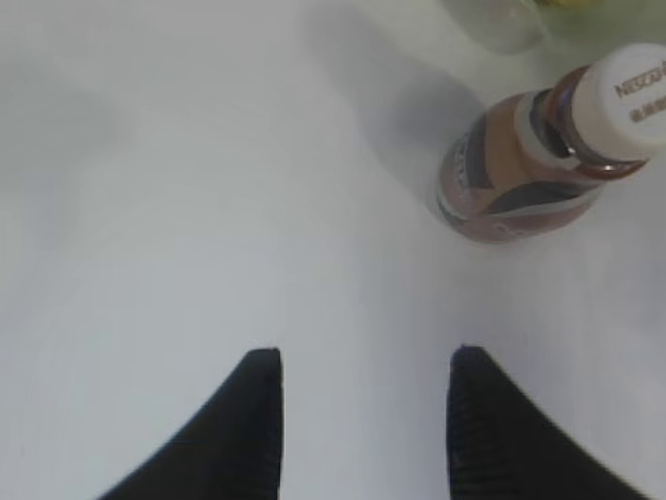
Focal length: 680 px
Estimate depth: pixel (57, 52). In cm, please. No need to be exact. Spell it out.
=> thirty-five centimetres
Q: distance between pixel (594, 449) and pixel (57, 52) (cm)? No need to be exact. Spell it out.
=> thirty-four centimetres
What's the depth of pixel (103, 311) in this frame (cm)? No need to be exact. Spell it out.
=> thirty-four centimetres
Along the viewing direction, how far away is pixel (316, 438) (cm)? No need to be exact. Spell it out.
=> thirty-four centimetres
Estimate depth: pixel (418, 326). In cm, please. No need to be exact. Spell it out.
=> thirty-five centimetres
